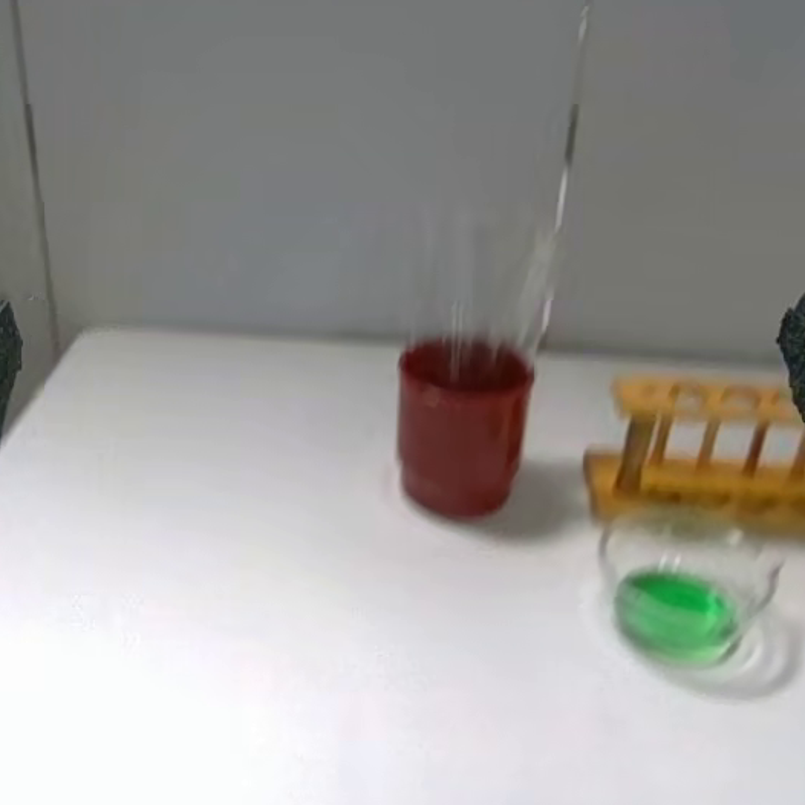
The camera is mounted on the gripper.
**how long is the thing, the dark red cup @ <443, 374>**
10.8 centimeters.

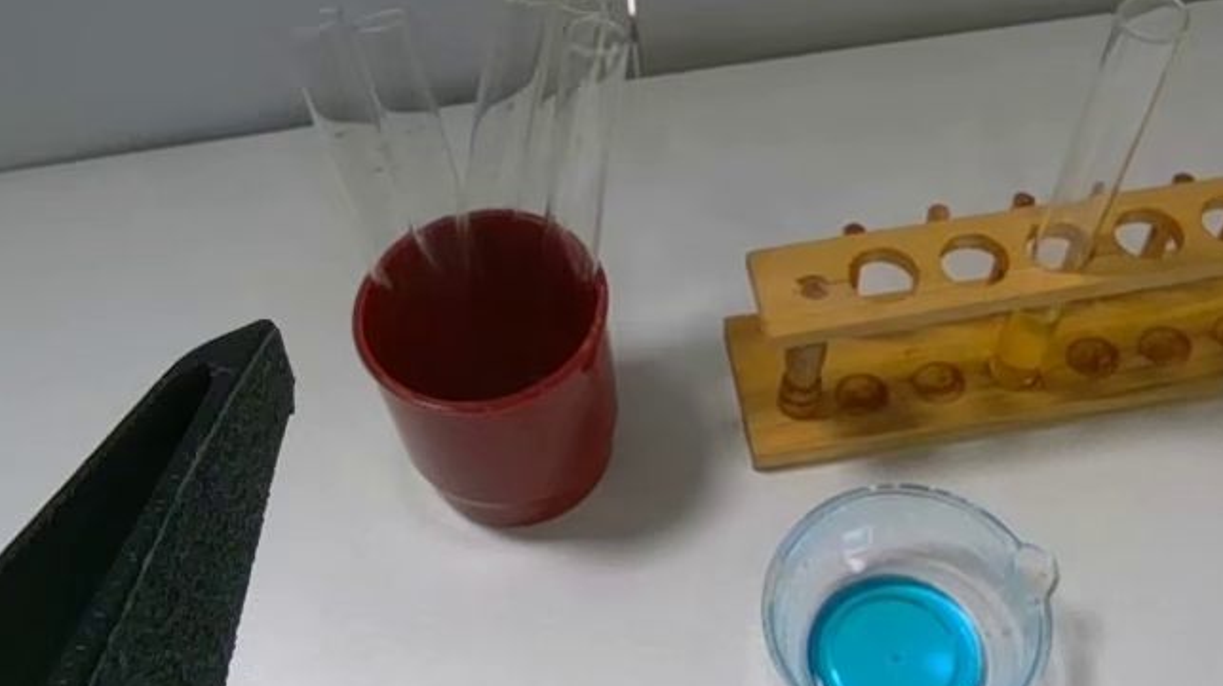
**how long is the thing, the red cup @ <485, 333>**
11.1 centimeters.

